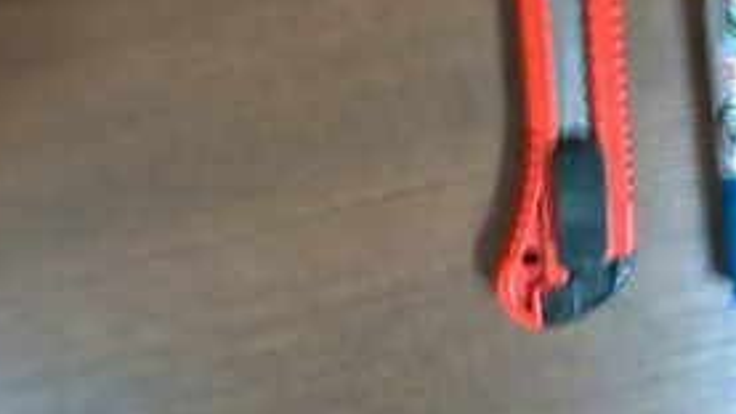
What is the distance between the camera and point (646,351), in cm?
23.9
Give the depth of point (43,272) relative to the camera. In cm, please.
24.6
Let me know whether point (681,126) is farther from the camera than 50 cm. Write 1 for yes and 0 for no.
0
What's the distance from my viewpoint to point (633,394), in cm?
24.4
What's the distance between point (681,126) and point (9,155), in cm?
17.5
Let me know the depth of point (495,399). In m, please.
0.248
